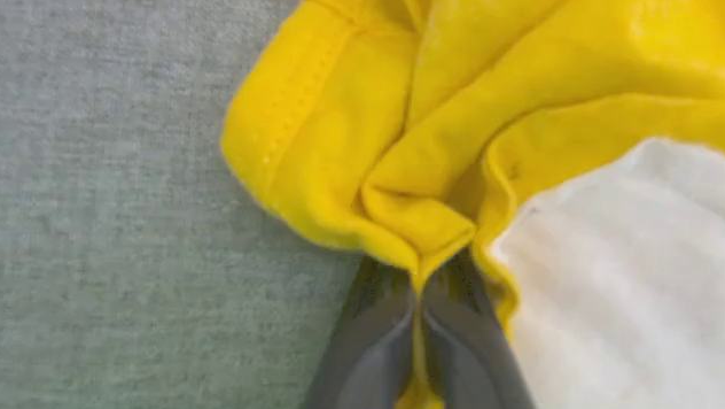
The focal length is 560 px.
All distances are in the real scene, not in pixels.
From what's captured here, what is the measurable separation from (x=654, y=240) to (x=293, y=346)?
0.200 feet

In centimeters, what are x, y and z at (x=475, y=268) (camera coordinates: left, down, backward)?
(-1.8, 1.0, -8.7)

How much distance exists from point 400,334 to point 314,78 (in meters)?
0.047

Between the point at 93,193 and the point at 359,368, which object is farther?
the point at 93,193

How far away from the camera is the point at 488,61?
0.294 feet

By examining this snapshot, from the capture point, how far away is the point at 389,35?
10.0cm

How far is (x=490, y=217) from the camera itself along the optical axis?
0.088 m

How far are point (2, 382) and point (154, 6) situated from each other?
65mm

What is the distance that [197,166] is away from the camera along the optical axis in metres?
0.095

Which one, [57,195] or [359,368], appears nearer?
[359,368]

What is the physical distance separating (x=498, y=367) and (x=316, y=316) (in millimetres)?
35

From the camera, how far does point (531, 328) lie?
0.087 m

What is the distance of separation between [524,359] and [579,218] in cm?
2.4

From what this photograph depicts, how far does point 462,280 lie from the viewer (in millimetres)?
86

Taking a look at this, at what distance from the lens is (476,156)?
0.300 ft

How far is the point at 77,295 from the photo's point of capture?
8.9 centimetres

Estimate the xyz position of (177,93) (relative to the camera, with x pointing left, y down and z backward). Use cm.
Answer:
(3.1, -1.9, -9.6)

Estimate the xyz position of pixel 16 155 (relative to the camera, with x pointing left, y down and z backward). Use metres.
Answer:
(0.055, -0.008, -0.091)

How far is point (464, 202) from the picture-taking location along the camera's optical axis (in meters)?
0.094

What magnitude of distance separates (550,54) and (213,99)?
56mm
